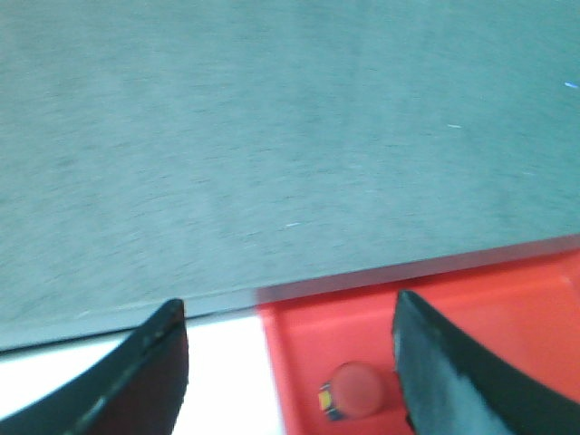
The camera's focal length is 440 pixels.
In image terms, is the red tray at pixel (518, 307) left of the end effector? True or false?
False

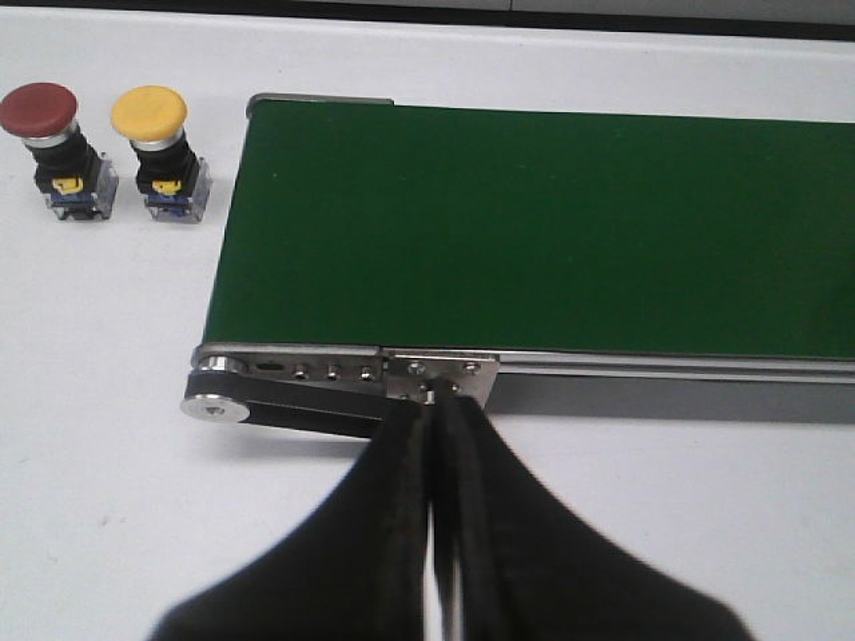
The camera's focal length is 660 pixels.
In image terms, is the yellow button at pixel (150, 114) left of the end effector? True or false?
True

